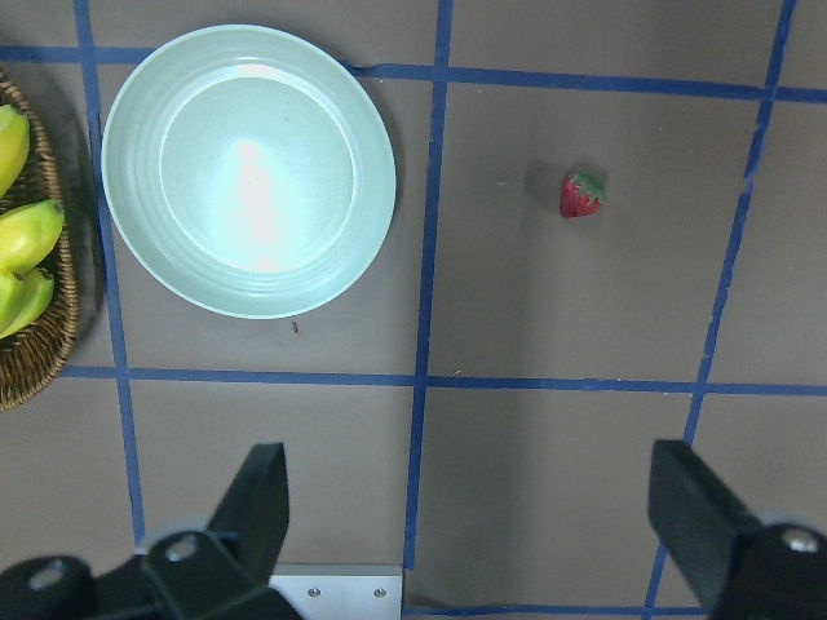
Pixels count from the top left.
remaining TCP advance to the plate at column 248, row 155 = 11.2 inches
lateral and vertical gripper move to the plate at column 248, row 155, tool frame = 5.5 inches to the left / 3.5 inches up
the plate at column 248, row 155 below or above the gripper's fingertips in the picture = above
